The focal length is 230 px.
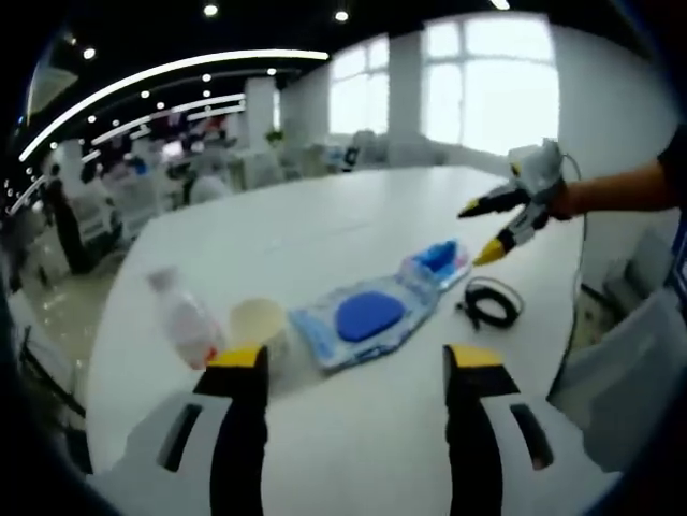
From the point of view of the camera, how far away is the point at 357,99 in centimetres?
316.5

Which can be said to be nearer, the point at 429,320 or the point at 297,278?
the point at 429,320

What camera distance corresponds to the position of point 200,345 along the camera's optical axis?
0.543ft

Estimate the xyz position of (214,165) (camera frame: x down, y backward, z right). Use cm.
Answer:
(-115.7, -246.9, -183.3)

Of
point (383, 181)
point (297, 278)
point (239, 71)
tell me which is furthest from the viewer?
point (239, 71)

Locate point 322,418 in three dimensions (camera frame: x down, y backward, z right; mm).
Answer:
(181, -199, -32)

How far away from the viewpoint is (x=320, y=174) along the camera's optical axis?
9.483 feet

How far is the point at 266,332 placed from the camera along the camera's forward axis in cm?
21.3

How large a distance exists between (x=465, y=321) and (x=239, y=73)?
18.338 feet

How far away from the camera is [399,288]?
37.9cm

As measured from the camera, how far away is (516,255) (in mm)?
494

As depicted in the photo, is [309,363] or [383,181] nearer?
[309,363]

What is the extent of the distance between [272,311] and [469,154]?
259.0cm

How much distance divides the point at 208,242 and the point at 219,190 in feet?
6.065

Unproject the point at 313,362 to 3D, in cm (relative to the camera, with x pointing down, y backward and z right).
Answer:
(14.1, -26.5, -4.9)

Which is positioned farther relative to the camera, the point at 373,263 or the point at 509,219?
the point at 509,219

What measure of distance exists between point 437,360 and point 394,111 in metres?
3.226

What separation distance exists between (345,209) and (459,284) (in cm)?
45.1

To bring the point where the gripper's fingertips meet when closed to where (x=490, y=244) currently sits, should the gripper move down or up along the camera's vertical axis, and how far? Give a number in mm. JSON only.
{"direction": "up", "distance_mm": 61}

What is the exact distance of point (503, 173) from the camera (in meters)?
1.848

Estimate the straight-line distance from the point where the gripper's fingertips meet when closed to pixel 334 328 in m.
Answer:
0.189

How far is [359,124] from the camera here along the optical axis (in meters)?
3.376

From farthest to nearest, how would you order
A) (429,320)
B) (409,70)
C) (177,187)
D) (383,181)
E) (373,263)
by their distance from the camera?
(409,70)
(177,187)
(383,181)
(373,263)
(429,320)

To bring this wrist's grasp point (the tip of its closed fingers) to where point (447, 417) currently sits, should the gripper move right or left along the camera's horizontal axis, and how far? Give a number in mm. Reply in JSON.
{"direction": "right", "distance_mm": 110}

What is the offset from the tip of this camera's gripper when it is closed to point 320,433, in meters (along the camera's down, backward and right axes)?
(0.140, -0.058, -0.031)

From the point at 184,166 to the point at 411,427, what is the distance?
11.218 ft

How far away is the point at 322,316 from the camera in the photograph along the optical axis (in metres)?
0.319
